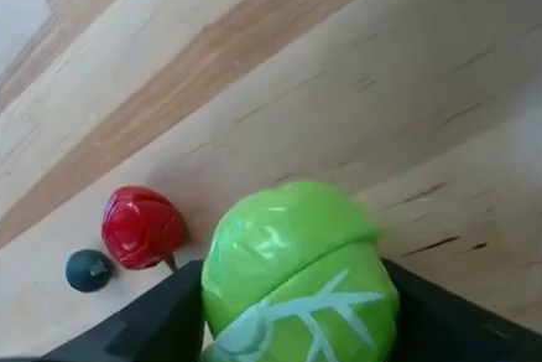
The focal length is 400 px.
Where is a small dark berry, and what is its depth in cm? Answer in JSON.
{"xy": [88, 270], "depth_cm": 13.8}
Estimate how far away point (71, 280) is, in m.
0.138
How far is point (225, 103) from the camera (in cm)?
11.5
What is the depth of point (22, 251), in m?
0.163
